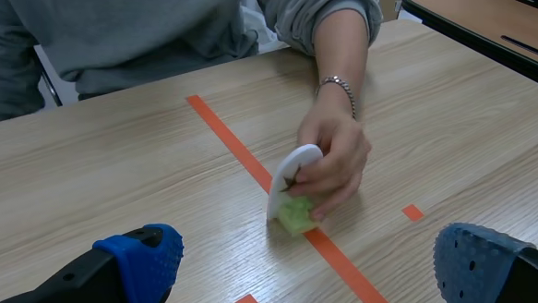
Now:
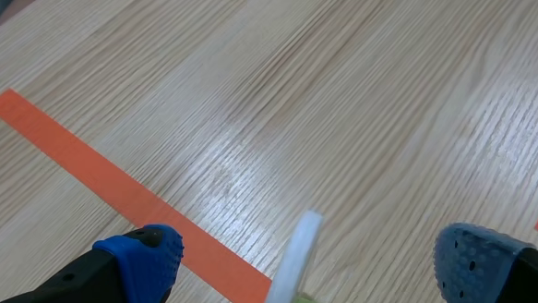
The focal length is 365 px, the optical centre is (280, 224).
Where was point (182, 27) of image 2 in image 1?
[284, 95]
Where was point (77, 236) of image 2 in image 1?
[212, 155]
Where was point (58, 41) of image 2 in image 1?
[224, 83]
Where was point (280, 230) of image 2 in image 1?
hidden
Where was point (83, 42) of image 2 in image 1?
[236, 87]
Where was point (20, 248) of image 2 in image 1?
[186, 152]
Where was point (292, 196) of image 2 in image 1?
hidden
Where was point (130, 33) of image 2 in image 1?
[259, 90]
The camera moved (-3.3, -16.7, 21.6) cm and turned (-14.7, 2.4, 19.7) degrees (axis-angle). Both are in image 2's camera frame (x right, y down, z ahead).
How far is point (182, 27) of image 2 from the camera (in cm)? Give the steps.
Match in image 1: (284, 95)
Lens distortion: small
With the camera's turn undone = (284, 95) rotated by (14.7, -2.4, -19.7) degrees = (201, -12)
Disparity in y = -12 - 27 = -39 px
Pixels from centre = -12 - 224 = -236 px
Depth = (focal length × move down - pixels from centre × move ahead) / disparity = (365 × (-16.7) - (-236) × 21.6) / (-39) = (-6095.5 - (-5097.6)) / (-39) = -997.9 / (-39) = 25.6 cm
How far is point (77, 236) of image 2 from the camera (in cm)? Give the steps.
Match in image 1: (212, 155)
Lens distortion: small
With the camera's turn undone = (212, 155) rotated by (14.7, -2.4, -19.7) degrees = (152, 85)
Disparity in y = 85 - 236 = -151 px
Pixels from centre = 85 - 224 = -139 px
Depth = (focal length × move down - pixels from centre × move ahead) / disparity = (365 × (-16.7) - (-139) × 21.6) / (-151) = (-6095.5 - (-3002.4)) / (-151) = -3093.1 / (-151) = 20.5 cm
